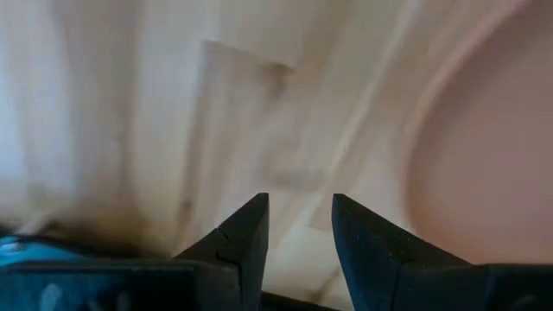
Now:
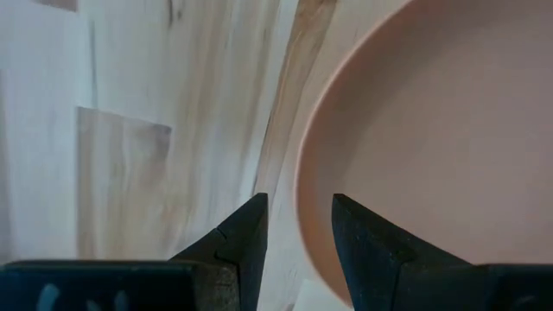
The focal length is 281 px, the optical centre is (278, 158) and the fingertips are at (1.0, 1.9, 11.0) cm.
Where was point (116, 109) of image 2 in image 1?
[240, 44]
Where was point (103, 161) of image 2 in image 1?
[219, 98]
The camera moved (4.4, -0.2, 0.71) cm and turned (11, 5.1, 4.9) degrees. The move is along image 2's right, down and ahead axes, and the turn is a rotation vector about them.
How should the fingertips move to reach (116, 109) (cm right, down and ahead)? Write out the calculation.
Match in image 1: (240, 44)
Lens distortion: small
Corrected for the turn = (240, 44) rotated by (-11, -5.1, -4.9) degrees = (210, 106)
Shift in x = 210 − 116 = 94 px
Pixels from centre = 210 − 278 = -68 px
Depth = (focal length × move right − pixels from centre × move ahead) ÷ shift = (281 × 4.4 − (-68) × 0.71) ÷ 94 = (1236.4 − (-48.28)) ÷ 94 = 1284.68 ÷ 94 = 13.7 cm
Right of the camera = (x − centre x) × depth ÷ focal length = (116 − 278) × 13.7 ÷ 281 = -7.9 cm
Down from the camera = (y − centre y) × depth ÷ focal length = (109 − 158) × 13.7 ÷ 281 = -2.4 cm
From the fingertips = (right, down, depth) − fingertips = (-7.9, -2.4, 13.7) − (1.0, 1.9, 11.0) = (-8.9, -4.3, 2.7) cm
Between the fingers? no
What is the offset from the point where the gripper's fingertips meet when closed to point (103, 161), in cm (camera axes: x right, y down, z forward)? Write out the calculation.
Match in image 1: (219, 98)
Lens distortion: small
Corrected for the turn = (219, 98) rotated by (-11, -5.1, -4.9) degrees = (191, 158)
Shift in x = 191 − 103 = 88 px
Pixels from centre = 191 − 278 = -87 px
Depth = (focal length × move right − pixels from centre × move ahead) ÷ shift = (281 × 4.4 − (-87) × 0.71) ÷ 88 = (1236.4 − (-61.77)) ÷ 88 = 1298.17 ÷ 88 = 14.8 cm
Right of the camera = (x − centre x) × depth ÷ focal length = (103 − 278) × 14.8 ÷ 281 = -9.2 cm
Down from the camera = (y − centre y) × depth ÷ focal length = (161 − 158) × 14.8 ÷ 281 = 0.2 cm
From the fingertips = (right, down, depth) − fingertips = (-9.2, 0.2, 14.8) − (1.0, 1.9, 11.0) = (-10.2, -1.7, 3.8) cm
Between the fingers? no
